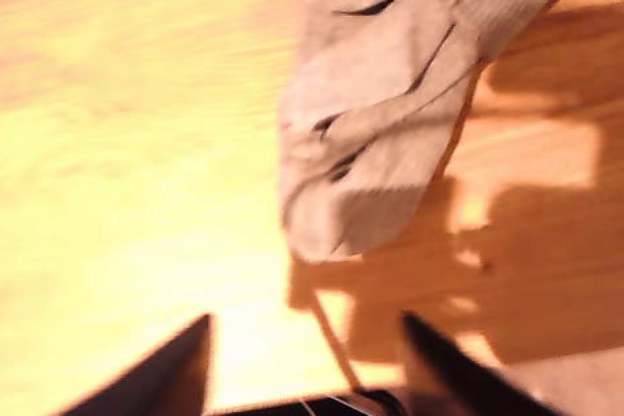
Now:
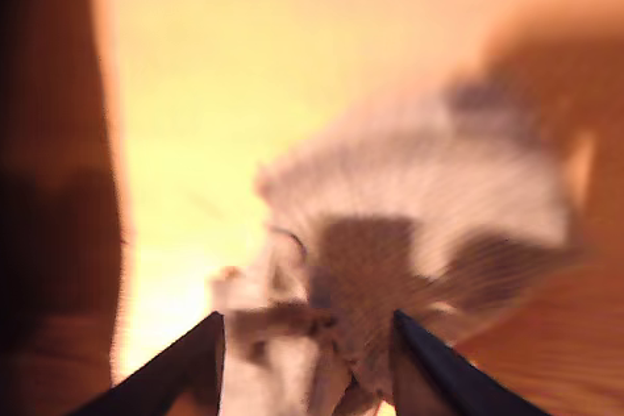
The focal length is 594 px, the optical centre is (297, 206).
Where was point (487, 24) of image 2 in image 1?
out of view
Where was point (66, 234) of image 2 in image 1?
out of view
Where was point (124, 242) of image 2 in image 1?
out of view
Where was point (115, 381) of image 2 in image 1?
out of view
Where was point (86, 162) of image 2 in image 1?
out of view
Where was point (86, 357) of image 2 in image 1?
out of view
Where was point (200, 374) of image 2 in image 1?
on the gripper
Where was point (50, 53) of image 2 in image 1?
out of view
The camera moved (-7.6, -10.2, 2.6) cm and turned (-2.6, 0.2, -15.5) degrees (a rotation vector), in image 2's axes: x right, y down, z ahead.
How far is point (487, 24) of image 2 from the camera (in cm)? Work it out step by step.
Same point in image 1: out of view, so can't triangulate
Depth by eye ~ 19.9 cm
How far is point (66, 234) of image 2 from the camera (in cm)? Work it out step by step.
Same point in image 1: out of view, so can't triangulate
Depth by eye ~ 22.3 cm
